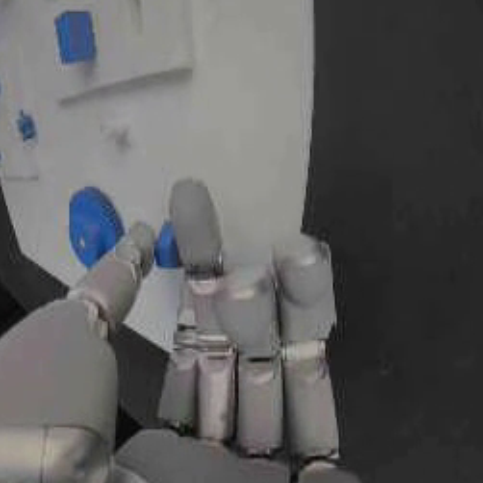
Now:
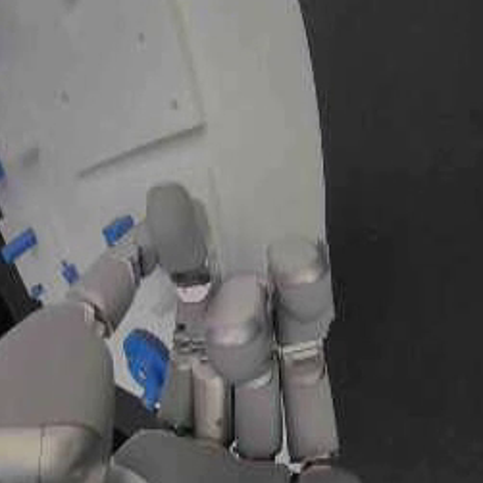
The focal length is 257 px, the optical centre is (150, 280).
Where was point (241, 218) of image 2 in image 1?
out of view
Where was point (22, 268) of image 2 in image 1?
out of view
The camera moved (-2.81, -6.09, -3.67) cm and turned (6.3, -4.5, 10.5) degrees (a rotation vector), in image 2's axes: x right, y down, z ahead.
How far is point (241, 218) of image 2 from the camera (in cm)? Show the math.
In image 1: out of view, so can't triangulate
Depth ≈ 12.1 cm
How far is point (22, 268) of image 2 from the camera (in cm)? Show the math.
In image 1: out of view, so can't triangulate
Depth ≈ 33.1 cm
